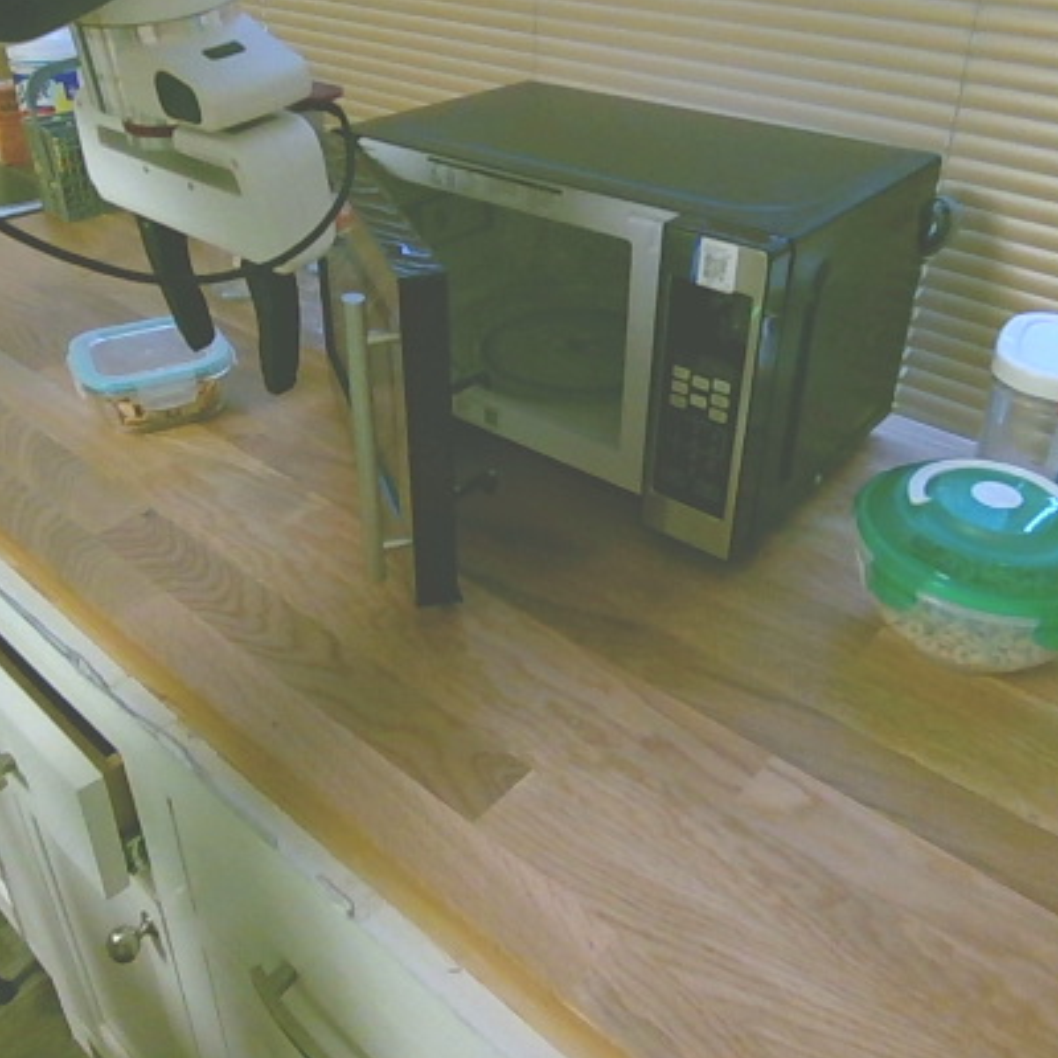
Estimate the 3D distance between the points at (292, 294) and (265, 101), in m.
0.123
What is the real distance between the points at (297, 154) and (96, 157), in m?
0.175
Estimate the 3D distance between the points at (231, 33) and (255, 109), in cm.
5.5
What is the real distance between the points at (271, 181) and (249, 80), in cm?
4.8
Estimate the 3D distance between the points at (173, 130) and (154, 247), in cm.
12.7
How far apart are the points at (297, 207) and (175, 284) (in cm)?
16.1
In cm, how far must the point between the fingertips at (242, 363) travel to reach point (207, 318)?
4.4
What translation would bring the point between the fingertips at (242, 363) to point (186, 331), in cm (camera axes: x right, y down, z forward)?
-3.8, -2.1, 0.8
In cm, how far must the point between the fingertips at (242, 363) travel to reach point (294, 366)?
5.2
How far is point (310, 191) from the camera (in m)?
0.541
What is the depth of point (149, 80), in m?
0.519
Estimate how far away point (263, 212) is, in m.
0.531
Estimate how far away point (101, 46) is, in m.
0.522
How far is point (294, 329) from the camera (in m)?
0.623
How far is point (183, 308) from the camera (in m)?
0.672
